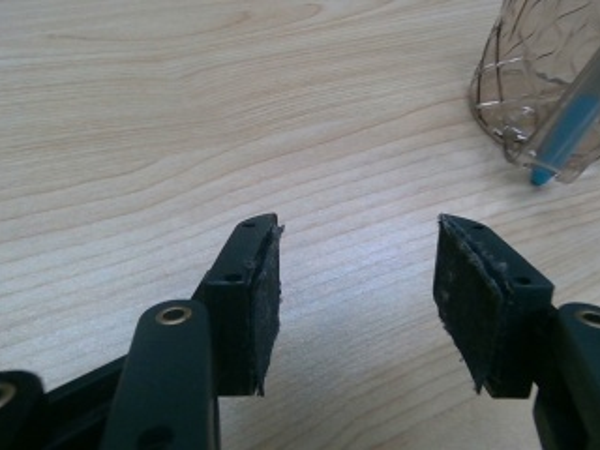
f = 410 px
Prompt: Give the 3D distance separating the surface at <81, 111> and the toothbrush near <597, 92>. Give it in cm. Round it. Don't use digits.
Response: nineteen centimetres

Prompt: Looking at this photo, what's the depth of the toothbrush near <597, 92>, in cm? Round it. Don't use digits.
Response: eleven centimetres

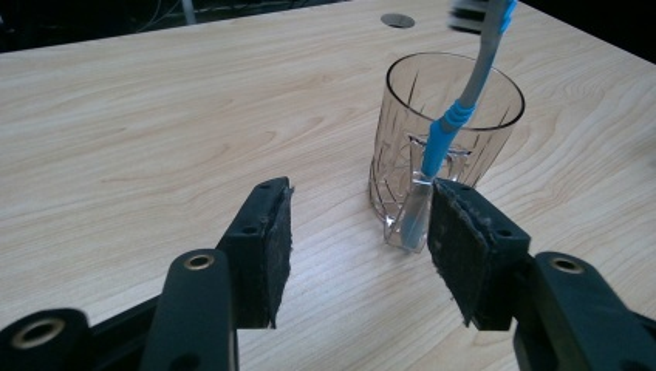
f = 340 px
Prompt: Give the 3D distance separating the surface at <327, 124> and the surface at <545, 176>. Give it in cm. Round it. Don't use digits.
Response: twenty centimetres

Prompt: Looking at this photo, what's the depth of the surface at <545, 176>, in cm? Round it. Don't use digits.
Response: twenty-nine centimetres

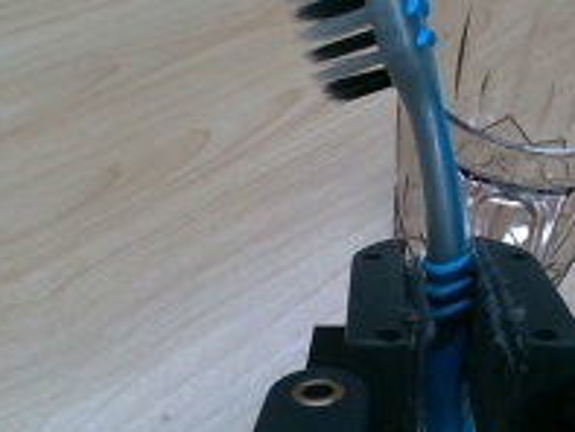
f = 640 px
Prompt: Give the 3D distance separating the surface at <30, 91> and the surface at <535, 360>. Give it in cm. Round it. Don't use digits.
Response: thirty centimetres

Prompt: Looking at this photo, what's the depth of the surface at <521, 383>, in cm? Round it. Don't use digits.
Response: seven centimetres

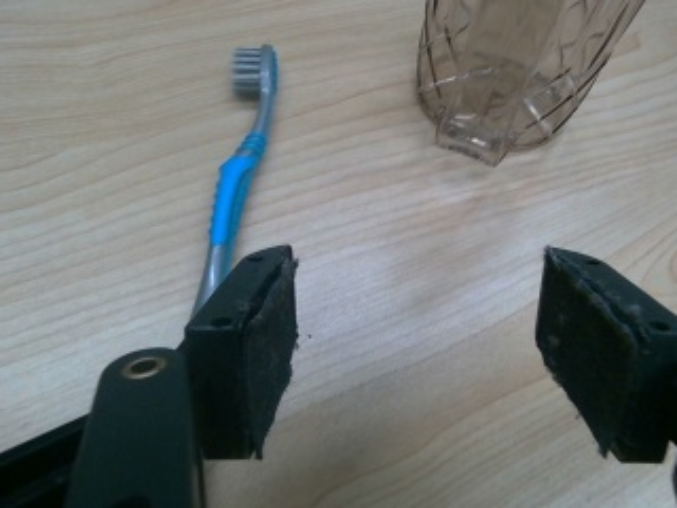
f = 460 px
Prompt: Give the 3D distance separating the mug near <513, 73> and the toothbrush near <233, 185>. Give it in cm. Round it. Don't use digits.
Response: nine centimetres

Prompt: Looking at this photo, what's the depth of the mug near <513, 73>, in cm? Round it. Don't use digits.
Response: twelve centimetres

